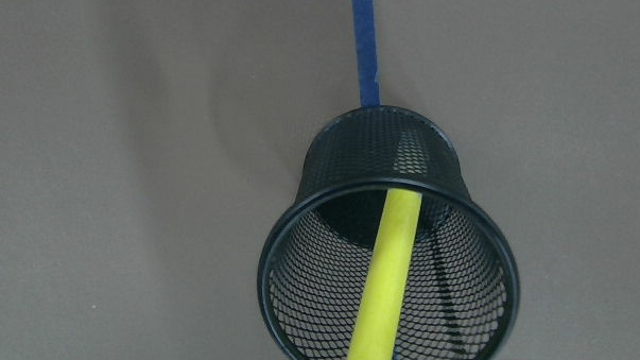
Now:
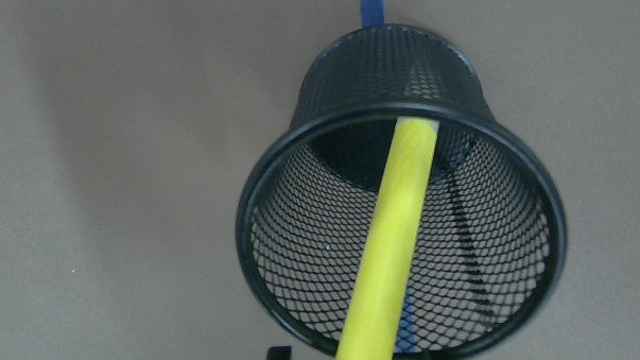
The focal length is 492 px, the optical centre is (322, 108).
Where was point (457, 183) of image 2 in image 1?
[439, 241]
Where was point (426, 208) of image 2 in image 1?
[412, 263]
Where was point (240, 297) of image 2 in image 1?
[244, 335]
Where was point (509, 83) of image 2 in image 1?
[485, 161]
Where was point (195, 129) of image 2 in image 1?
[212, 187]
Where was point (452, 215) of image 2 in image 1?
[434, 269]
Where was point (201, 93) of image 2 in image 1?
[218, 158]
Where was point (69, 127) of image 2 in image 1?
[99, 182]
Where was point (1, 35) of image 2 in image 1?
[43, 101]
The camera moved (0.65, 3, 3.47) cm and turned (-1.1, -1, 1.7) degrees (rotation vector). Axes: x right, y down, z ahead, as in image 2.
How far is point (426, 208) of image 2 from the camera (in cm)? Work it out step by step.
Match in image 1: (412, 263)
Lens distortion: small
Corrected for the turn = (412, 263) rotated by (1.1, 1, -1.7) degrees = (425, 250)
Disparity in y = 250 - 208 = 42 px
Pixels from centre = 250 - 108 = 142 px
Depth = (focal length × move down - pixels from centre × move ahead) / disparity = (492 × 3 - 142 × 3.47) / 42 = (1476 - 492.74) / 42 = 983.26 / 42 = 23.4 cm
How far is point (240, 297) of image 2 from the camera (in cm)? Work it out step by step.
Match in image 1: (244, 335)
Lens distortion: small
Corrected for the turn = (244, 335) rotated by (1.1, 1, -1.7) degrees = (260, 325)
Disparity in y = 325 - 297 = 28 px
Pixels from centre = 325 - 108 = 217 px
Depth = (focal length × move down - pixels from centre × move ahead) / disparity = (492 × 3 - 217 × 3.47) / 28 = (1476 - 752.99) / 28 = 723.01 / 28 = 25.8 cm
